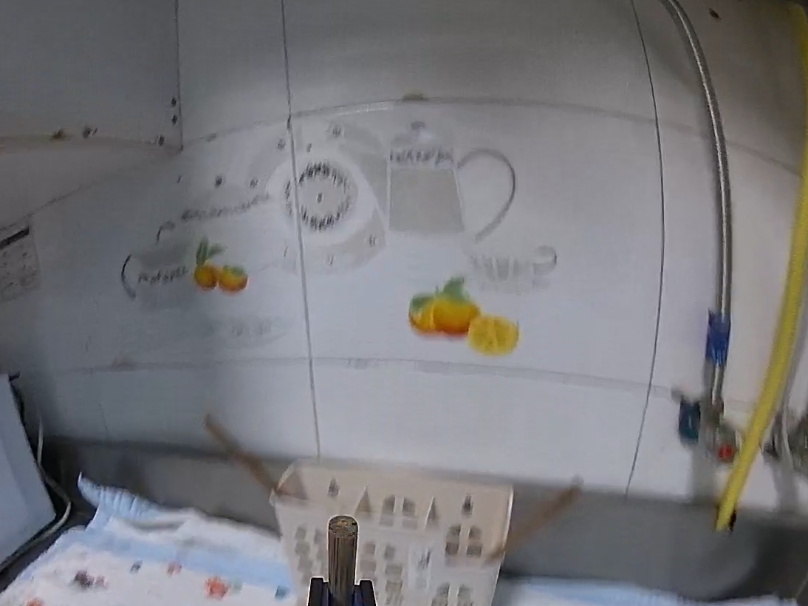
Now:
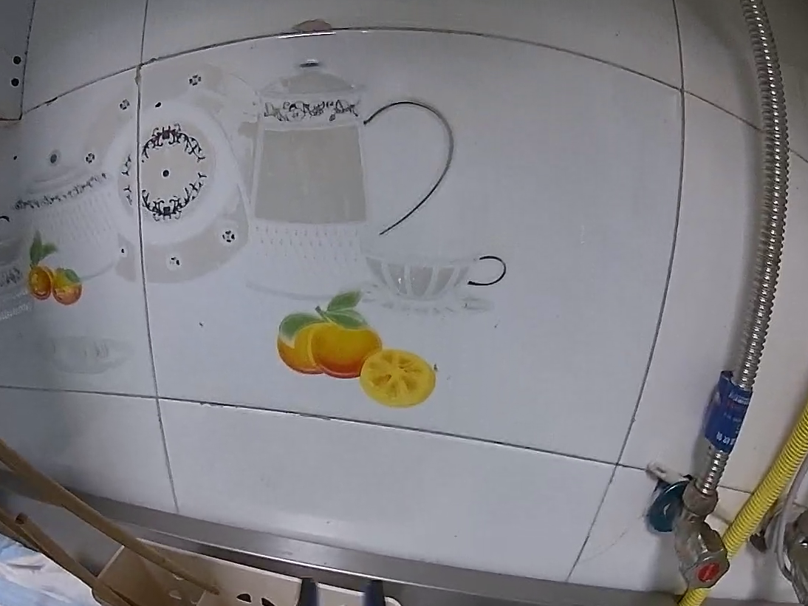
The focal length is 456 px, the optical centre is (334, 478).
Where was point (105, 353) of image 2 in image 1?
[267, 330]
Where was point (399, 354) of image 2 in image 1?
[492, 318]
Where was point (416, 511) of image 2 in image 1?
[511, 436]
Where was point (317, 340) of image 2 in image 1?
[437, 311]
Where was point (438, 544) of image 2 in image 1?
[528, 464]
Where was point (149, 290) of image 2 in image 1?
[308, 280]
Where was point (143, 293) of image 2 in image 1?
[303, 282]
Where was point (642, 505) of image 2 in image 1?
[673, 421]
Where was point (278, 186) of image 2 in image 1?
[404, 208]
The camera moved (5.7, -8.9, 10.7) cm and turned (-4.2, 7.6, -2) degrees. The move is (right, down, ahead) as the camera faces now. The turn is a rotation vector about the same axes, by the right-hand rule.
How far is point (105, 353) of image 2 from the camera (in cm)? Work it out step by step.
Match in image 1: (267, 330)
Lens distortion: too large to triangulate
Depth by eye ≈ 30.9 cm
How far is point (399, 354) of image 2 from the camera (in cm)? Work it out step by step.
Match in image 1: (492, 318)
Lens distortion: too large to triangulate
Depth by eye ≈ 26.2 cm
